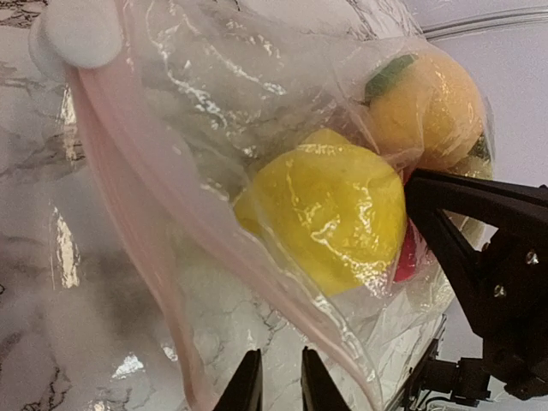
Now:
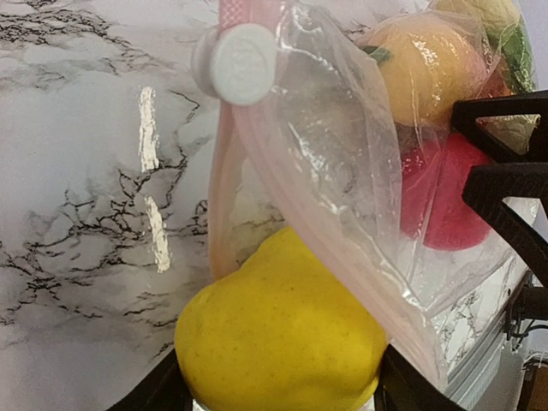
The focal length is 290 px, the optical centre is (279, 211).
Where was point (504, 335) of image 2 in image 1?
[402, 408]
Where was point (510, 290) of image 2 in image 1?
[412, 368]
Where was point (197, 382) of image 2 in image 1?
moved
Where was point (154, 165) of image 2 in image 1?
out of view
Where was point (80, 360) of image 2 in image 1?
out of view
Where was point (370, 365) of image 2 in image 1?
moved
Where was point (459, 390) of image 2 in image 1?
out of view
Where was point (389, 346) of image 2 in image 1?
on the gripper
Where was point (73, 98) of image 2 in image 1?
out of view
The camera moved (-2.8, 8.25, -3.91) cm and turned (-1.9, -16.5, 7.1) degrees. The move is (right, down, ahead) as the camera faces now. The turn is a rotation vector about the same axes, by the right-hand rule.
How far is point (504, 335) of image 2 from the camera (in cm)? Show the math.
Match in image 1: (402, 408)
Lens distortion: too large to triangulate
Depth by eye ≈ 34.9 cm
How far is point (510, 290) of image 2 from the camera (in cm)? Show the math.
Match in image 1: (412, 368)
Lens distortion: too large to triangulate
Depth by eye ≈ 36.4 cm
